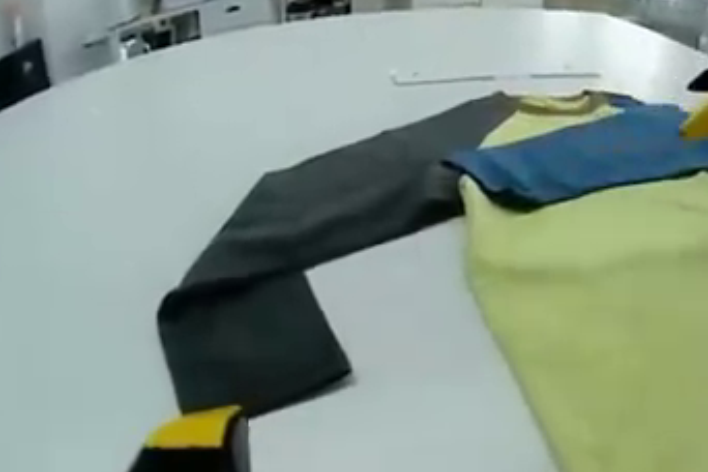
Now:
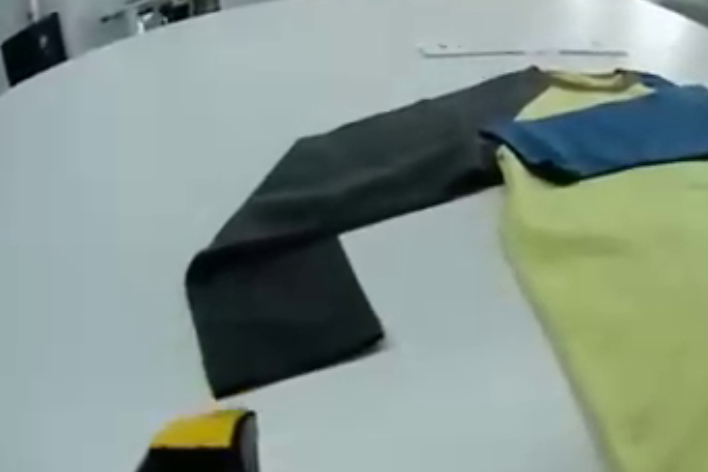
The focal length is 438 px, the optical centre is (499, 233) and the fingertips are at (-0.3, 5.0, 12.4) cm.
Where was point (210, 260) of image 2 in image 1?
[180, 298]
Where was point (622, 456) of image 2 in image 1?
out of view
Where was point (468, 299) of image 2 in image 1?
[432, 332]
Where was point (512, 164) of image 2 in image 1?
[473, 193]
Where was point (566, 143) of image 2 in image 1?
[527, 170]
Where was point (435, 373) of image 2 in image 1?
[401, 408]
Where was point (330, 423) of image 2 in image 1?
[300, 459]
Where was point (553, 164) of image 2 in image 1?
[514, 192]
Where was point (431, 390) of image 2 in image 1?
[398, 425]
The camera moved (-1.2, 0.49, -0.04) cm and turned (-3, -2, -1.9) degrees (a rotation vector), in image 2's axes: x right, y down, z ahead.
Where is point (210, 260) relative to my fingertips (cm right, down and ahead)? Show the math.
Same point in image 1: (180, 298)
Lens distortion: too large to triangulate
Estimated depth ≈ 20.8 cm
Right of the camera ≈ -16.3 cm
Down from the camera ≈ 1.5 cm
Offset = (right, down, depth) − fingertips = (-16.3, 1.5, 20.8) − (-0.3, 5.0, 12.4) = (-16.0, -3.5, 8.4) cm
Between the fingers? no
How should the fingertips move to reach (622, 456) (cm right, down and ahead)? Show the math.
Same point in image 1: out of view, so can't triangulate
Estimated depth ≈ 15.5 cm
Right of the camera ≈ 4.9 cm
Down from the camera ≈ 9.0 cm
Offset = (right, down, depth) − fingertips = (4.9, 9.0, 15.5) − (-0.3, 5.0, 12.4) = (5.2, 4.0, 3.1) cm
Between the fingers? no
